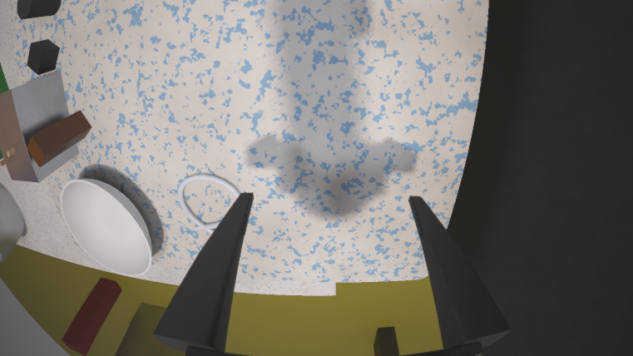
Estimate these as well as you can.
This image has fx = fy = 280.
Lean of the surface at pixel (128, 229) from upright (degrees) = 90 degrees
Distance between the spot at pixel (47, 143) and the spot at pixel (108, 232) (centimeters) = 16.6 centimeters
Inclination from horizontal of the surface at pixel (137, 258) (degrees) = 50 degrees
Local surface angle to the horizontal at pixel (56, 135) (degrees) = 90 degrees
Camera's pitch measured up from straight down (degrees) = 29 degrees
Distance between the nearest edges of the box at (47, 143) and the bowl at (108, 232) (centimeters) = 3.3 centimeters
